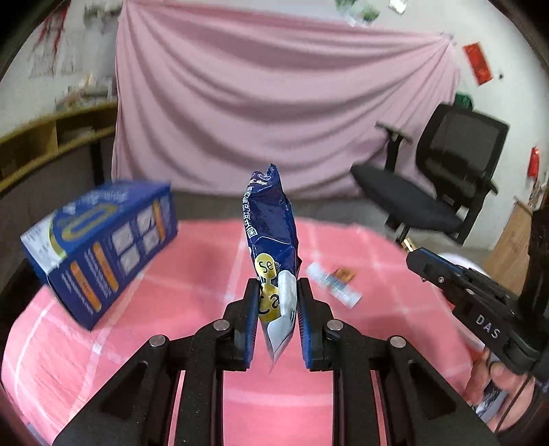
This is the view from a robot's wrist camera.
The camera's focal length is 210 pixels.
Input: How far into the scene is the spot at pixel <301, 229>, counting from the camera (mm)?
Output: 342 millimeters
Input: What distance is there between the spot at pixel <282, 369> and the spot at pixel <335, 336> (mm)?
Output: 100 millimeters
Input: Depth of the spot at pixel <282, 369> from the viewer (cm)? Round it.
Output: 14 centimeters
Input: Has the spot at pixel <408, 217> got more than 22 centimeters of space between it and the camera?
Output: yes
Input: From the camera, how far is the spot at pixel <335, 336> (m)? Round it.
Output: 0.07 meters
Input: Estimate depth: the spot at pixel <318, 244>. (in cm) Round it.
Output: 32 centimeters
